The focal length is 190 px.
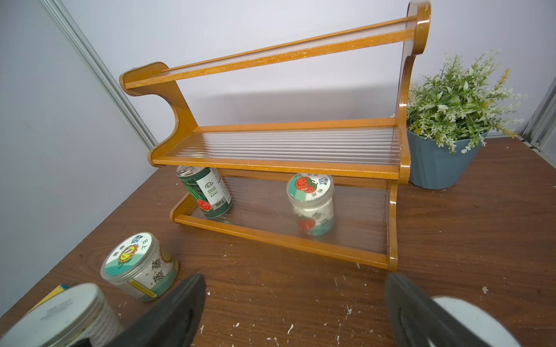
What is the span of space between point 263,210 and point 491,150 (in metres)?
0.551

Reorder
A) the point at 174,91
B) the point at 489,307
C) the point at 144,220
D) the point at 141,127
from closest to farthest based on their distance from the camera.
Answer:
the point at 489,307
the point at 174,91
the point at 144,220
the point at 141,127

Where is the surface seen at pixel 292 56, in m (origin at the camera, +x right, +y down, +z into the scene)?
(0.007, -0.133, 0.234)

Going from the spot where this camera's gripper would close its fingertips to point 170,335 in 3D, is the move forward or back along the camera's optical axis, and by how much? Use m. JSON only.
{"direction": "back", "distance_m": 0.023}

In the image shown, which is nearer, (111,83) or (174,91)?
(174,91)

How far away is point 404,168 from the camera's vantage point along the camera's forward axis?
0.237 metres

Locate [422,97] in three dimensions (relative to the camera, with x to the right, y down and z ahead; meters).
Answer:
(0.249, -0.133, 0.358)

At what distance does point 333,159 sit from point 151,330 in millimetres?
275

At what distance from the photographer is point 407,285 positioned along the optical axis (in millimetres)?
79

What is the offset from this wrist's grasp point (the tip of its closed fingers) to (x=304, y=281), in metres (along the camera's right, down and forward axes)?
(0.029, 0.118, 0.234)

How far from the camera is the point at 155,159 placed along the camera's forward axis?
0.420 m

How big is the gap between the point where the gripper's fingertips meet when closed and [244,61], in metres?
0.258

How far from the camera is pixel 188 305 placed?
0.274ft

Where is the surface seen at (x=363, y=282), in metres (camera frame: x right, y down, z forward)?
(0.122, 0.160, 0.310)

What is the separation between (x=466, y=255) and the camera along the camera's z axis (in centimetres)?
30.5

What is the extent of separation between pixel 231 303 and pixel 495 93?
53.4 centimetres

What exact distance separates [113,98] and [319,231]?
2.679ft

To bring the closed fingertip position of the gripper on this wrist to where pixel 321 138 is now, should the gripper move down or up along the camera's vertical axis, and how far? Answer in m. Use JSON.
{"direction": "up", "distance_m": 0.111}

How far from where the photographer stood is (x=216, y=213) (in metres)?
0.454

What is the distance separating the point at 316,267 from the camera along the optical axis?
0.341 metres

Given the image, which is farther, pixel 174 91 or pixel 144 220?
pixel 144 220

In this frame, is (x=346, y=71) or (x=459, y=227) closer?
(x=459, y=227)

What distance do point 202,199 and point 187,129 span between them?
0.185m

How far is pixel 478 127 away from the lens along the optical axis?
0.313m

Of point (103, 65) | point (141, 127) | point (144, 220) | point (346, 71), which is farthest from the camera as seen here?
point (141, 127)

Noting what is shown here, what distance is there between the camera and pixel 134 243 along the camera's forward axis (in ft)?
1.147

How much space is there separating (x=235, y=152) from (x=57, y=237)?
584mm
